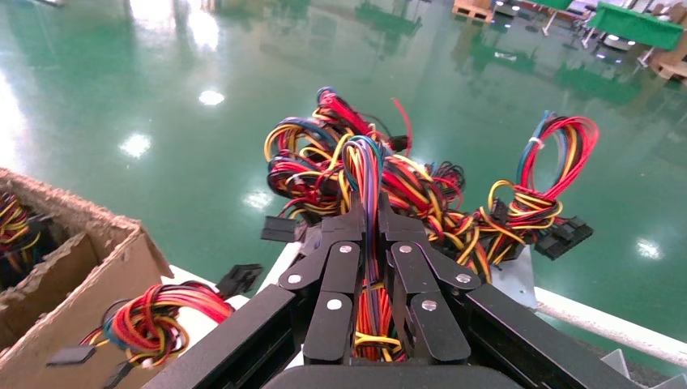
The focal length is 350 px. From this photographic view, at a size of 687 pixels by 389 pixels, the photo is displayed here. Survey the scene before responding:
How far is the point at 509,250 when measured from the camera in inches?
12.08

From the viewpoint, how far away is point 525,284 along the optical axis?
298mm

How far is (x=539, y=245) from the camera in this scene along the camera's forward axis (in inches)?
11.65

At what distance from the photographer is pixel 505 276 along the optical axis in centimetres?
30.0

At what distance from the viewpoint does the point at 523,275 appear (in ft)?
0.999

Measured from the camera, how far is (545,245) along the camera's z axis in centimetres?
29.4

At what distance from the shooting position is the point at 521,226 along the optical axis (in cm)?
29.1
